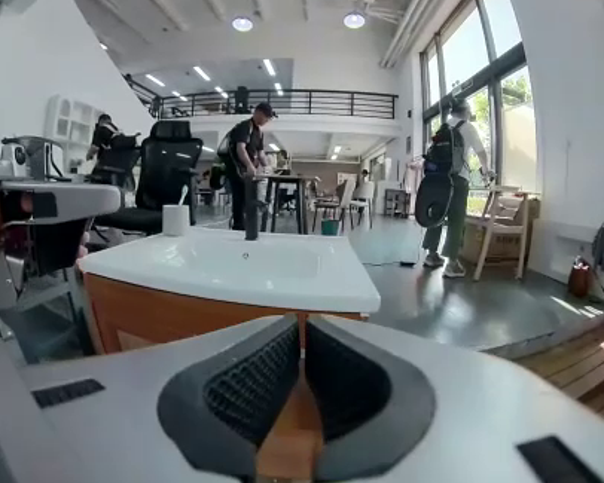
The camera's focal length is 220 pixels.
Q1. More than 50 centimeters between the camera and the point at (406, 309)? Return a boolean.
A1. true

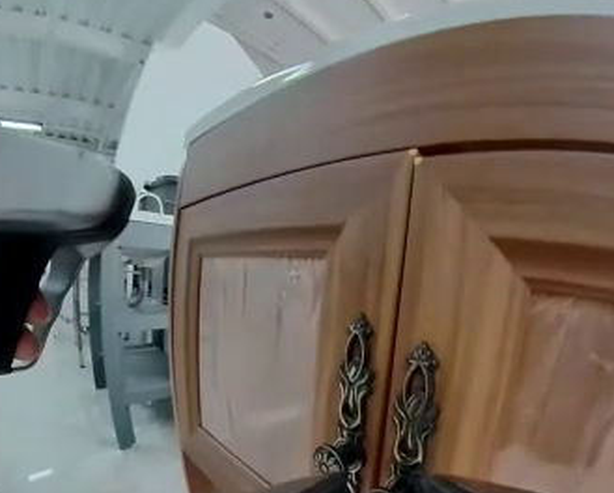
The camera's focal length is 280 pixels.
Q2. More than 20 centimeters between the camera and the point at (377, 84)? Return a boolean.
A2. false

